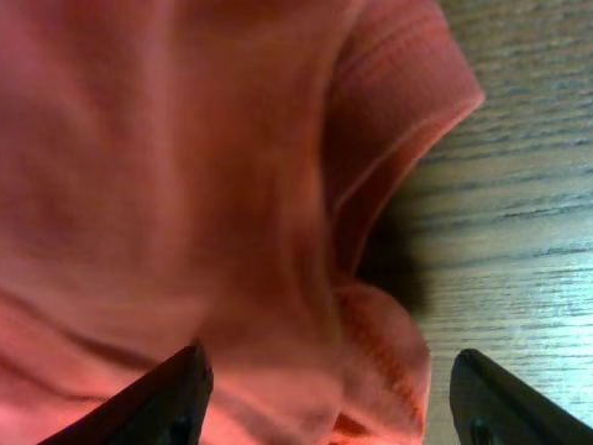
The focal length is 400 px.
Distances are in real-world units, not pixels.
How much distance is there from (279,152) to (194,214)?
2.8 centimetres

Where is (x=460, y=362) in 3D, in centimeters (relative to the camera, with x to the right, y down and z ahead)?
(3.7, 3.2, 8.9)

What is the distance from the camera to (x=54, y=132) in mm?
108

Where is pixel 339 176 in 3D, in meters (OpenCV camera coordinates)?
(0.011, -0.011, 0.098)

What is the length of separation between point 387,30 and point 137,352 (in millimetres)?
114

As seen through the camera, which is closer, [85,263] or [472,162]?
[472,162]

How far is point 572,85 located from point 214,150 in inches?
3.32

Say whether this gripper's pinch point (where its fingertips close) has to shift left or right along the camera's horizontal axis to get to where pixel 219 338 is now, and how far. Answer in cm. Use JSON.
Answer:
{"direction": "left", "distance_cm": 2.9}

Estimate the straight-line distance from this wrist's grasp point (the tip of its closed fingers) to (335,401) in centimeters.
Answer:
2.0

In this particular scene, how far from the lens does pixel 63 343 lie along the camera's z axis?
0.429 ft

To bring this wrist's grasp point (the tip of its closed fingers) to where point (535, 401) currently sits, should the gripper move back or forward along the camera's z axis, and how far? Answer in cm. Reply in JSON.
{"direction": "back", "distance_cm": 3.1}

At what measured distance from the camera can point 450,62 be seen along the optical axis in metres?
0.086

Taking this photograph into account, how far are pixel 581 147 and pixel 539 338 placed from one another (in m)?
0.051

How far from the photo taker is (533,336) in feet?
0.340

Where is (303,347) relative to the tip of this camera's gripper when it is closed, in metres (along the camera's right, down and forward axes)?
(-0.006, -0.001, 0.013)

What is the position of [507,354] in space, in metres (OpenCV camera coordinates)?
(0.059, 0.037, 0.107)

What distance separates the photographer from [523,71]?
0.283 ft

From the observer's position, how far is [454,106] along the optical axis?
88 millimetres

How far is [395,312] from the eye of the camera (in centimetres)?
10.5

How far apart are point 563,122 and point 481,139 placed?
0.018 m

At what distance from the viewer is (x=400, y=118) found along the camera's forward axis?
8.9 centimetres

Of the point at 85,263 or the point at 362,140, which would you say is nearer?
the point at 362,140

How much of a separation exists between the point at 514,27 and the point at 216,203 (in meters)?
0.081

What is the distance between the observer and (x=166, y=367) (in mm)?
82
